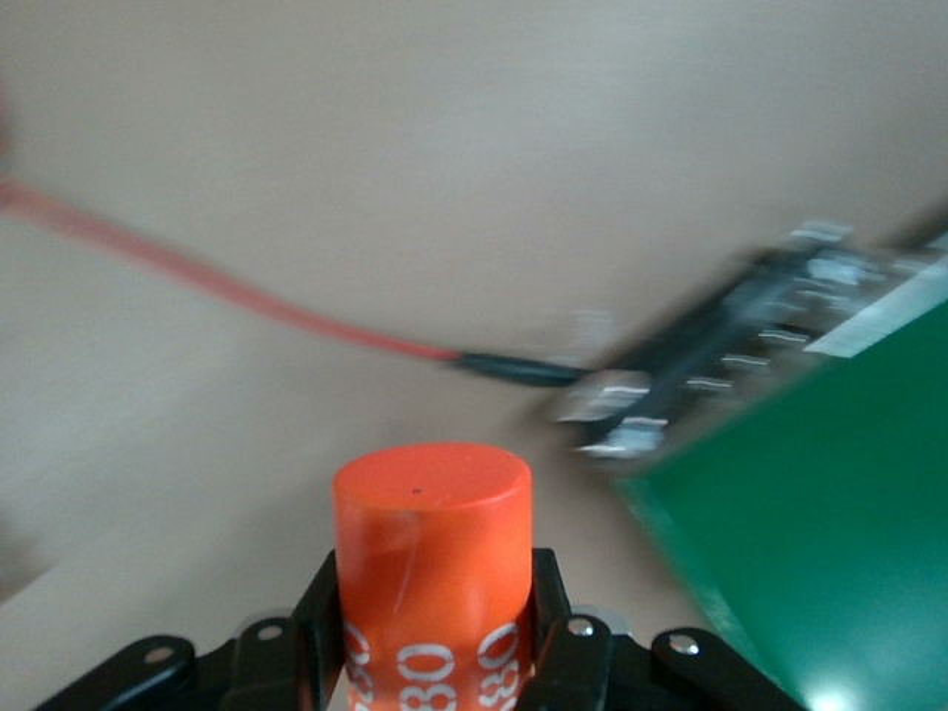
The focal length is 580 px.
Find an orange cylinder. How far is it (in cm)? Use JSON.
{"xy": [433, 517], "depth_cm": 11.5}
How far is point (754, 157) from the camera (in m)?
0.237
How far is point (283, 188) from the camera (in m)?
0.230
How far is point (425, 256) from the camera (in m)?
0.238
